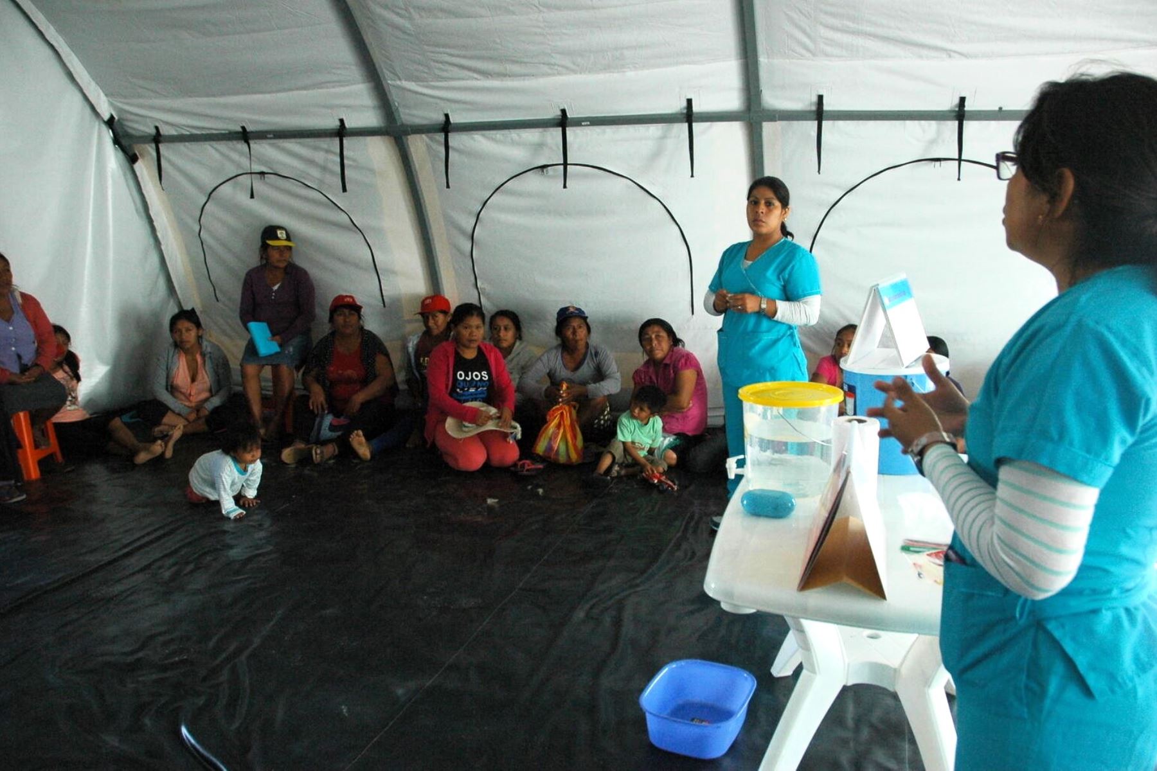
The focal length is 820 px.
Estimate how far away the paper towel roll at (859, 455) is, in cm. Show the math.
Edge pixels: (871, 418), (869, 494)
Physical size ~ 14.2 cm
Size in pixels = sqrt((871 - 869)**2 + (494 - 418)**2) = 76 px
Depth = focal length * physical size / size in pixels = 820 * 14.2 / 76 = 153.2 cm
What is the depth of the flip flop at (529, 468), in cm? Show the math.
Edge pixels: (509, 467), (544, 467)
Physical size ~ 20.6 cm
Size in pixels = 544 - 509 = 35 px
Depth = focal length * physical size / size in pixels = 820 * 20.6 / 35 = 482.6 cm
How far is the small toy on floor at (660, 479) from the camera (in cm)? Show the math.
Edge pixels: (645, 471), (676, 491)
Physical size ~ 20.2 cm
Size in pixels = sqrt((676 - 645)**2 + (491 - 471)**2) = 37 px
Depth = focal length * physical size / size in pixels = 820 * 20.2 / 37 = 447.7 cm
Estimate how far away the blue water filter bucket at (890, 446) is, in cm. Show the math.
Edge pixels: (896, 370), (896, 475)
Physical size ~ 27.7 cm
Size in pixels = 475 - 370 = 105 px
Depth = focal length * physical size / size in pixels = 820 * 27.7 / 105 = 216.3 cm
